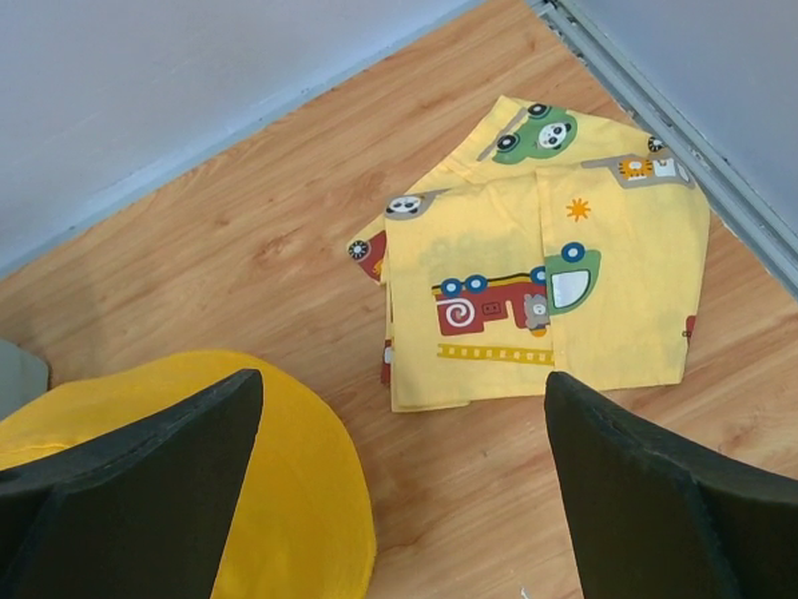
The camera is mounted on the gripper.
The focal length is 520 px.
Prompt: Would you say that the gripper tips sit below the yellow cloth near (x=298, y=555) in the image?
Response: no

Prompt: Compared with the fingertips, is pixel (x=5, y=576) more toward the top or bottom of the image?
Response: bottom

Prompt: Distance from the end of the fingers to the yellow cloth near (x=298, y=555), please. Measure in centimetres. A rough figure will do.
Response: 15 cm

